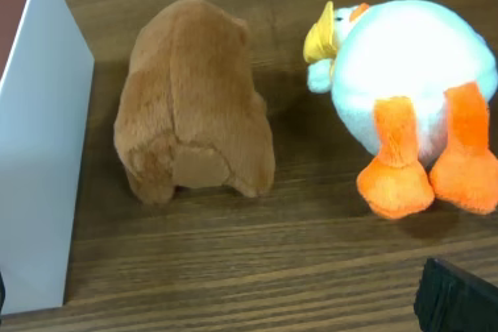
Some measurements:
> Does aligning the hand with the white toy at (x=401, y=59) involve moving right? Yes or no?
yes
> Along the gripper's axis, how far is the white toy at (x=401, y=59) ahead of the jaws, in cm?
The white toy at (x=401, y=59) is 10.2 centimetres ahead.
